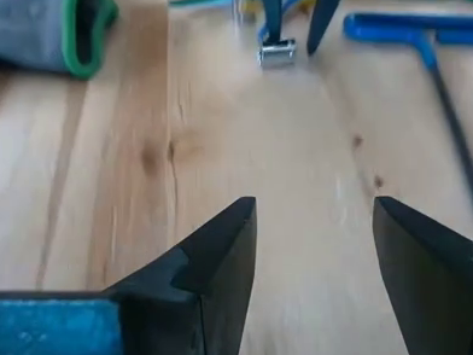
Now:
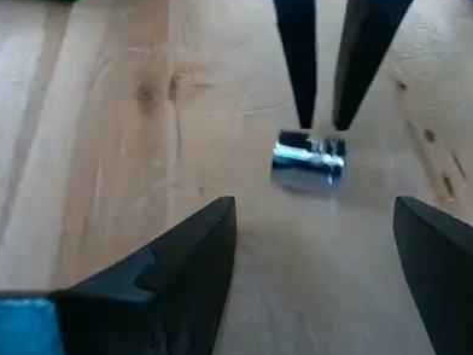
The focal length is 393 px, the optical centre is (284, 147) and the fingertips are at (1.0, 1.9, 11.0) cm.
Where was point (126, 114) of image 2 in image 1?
[134, 173]
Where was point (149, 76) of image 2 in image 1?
[151, 141]
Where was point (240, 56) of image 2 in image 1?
[227, 120]
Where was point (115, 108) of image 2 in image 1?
[125, 168]
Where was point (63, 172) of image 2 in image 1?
[87, 224]
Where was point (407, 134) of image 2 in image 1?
[359, 183]
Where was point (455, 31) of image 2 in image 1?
[406, 89]
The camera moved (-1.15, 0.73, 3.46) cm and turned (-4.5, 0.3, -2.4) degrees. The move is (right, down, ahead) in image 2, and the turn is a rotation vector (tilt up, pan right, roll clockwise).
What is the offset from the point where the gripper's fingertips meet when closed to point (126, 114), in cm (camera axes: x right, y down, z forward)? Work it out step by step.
Same point in image 1: (134, 173)
Lens distortion: small
With the camera's turn undone = (134, 173) rotated by (4.5, -0.3, 2.4) degrees = (132, 136)
Shift in y = 136 - 114 = 22 px
Pixels from centre = 136 - 147 = -11 px
Depth = (focal length × move down - pixels from centre × move ahead) / shift = (393 × 0.73 - (-11) × 3.46) / 22 = (286.89 - (-38.06)) / 22 = 324.95 / 22 = 14.8 cm
Right of the camera = (x - centre x) × depth / focal length = (126 - 284) × 14.8 / 393 = -6.0 cm
Down from the camera = (y - centre y) × depth / focal length = (114 - 147) × 14.8 / 393 = -1.2 cm
Offset = (right, down, depth) - fingertips = (-6.0, -1.2, 14.8) - (1.0, 1.9, 11.0) = (-7.0, -3.1, 3.8) cm
Would the fingertips close on that exact spot? no
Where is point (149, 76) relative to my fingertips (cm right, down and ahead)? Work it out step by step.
Same point in image 1: (151, 141)
Lens distortion: small
With the camera's turn undone = (151, 141) rotated by (4.5, -0.3, 2.4) degrees = (149, 104)
Shift in y = 104 - 76 = 28 px
Pixels from centre = 104 - 147 = -43 px
Depth = (focal length × move down - pixels from centre × move ahead) / shift = (393 × 0.73 - (-43) × 3.46) / 28 = (286.89 - (-148.78)) / 28 = 435.67 / 28 = 15.6 cm
Right of the camera = (x - centre x) × depth / focal length = (149 - 284) × 15.6 / 393 = -5.4 cm
Down from the camera = (y - centre y) × depth / focal length = (76 - 147) × 15.6 / 393 = -2.8 cm
Offset = (right, down, depth) - fingertips = (-5.4, -2.8, 15.6) - (1.0, 1.9, 11.0) = (-6.4, -4.7, 4.6) cm
Would the fingertips close on that exact spot? no
